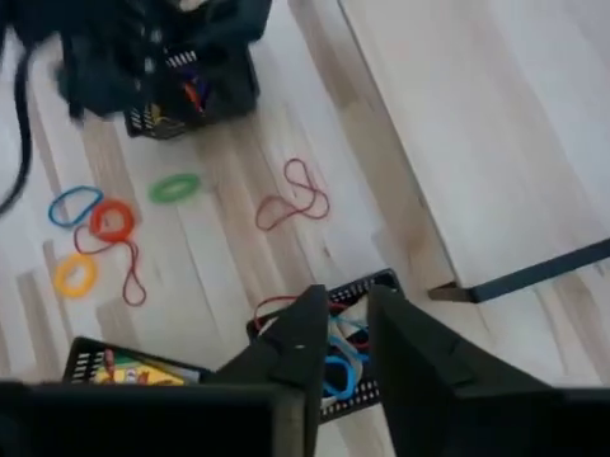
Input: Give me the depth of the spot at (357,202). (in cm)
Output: 46.6 cm.
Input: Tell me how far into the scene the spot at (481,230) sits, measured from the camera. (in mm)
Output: 300 mm.
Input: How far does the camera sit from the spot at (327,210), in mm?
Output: 468 mm.
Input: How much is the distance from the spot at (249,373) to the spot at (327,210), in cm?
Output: 41.0 cm.
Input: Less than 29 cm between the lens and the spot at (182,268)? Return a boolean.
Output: False
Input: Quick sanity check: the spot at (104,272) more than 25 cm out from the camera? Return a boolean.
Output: True
